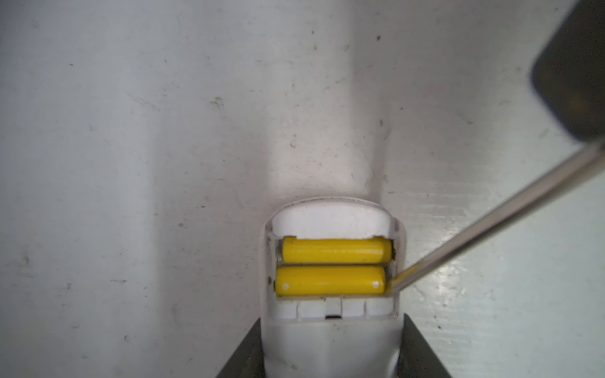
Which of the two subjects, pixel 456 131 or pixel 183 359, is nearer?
pixel 456 131

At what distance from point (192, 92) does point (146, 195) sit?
5.1cm

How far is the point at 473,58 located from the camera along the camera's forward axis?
84 mm

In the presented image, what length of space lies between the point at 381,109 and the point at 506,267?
8.2 centimetres

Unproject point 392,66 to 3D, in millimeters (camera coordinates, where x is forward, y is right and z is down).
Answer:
(87, 27, -54)

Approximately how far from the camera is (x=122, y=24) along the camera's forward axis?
9.4 cm

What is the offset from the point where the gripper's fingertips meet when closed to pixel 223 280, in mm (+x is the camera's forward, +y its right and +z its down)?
(9, -49, -17)

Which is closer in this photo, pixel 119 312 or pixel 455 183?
pixel 455 183

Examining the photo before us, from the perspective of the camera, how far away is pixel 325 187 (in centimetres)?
9.4

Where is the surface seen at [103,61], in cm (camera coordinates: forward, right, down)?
(9.6, -10.0, -6.1)

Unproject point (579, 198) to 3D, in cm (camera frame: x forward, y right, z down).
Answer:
(8.6, 10.2, -0.4)

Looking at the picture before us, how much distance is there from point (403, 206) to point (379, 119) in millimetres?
36

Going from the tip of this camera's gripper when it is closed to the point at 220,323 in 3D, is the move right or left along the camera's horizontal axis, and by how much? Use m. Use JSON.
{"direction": "left", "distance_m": 0.052}

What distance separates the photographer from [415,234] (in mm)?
93

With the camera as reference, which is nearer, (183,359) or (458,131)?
(458,131)

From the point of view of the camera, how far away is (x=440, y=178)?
90 millimetres

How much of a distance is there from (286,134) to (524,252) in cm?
11.1

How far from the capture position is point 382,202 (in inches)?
3.65

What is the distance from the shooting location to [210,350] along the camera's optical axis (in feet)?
0.35

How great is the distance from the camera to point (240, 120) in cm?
9.4

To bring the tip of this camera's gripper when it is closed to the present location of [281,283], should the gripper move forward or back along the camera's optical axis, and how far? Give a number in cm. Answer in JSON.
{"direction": "back", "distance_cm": 1.7}

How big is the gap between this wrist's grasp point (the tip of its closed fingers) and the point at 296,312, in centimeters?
2.7

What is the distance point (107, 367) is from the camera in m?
0.11

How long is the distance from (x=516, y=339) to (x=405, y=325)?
2.29 inches

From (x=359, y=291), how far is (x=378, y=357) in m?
0.02
